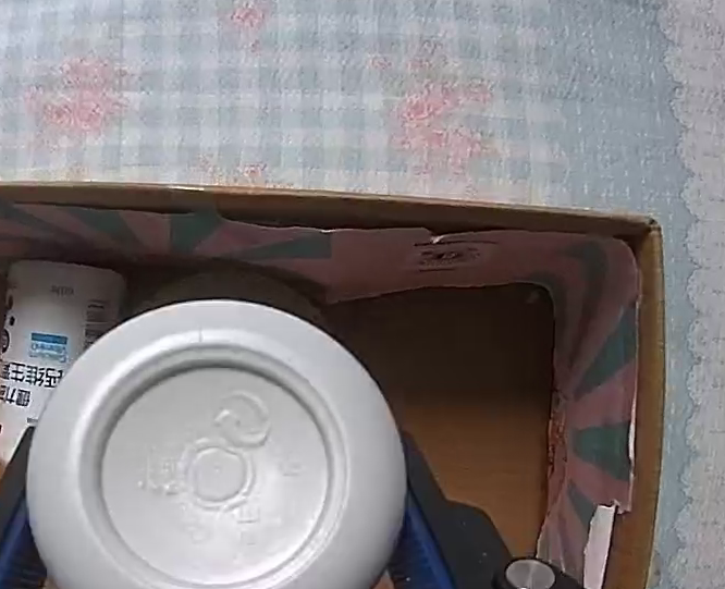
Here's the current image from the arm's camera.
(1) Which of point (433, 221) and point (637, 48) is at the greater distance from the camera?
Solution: Probably point (637, 48).
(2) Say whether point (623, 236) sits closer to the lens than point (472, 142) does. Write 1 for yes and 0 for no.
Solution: 1
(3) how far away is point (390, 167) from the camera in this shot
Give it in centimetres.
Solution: 28 centimeters or so.
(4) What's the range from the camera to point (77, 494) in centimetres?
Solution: 8 centimeters or so.
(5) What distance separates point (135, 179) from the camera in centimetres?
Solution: The depth is 28 centimeters.
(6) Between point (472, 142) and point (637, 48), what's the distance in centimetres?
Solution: My estimate is 10 centimeters.
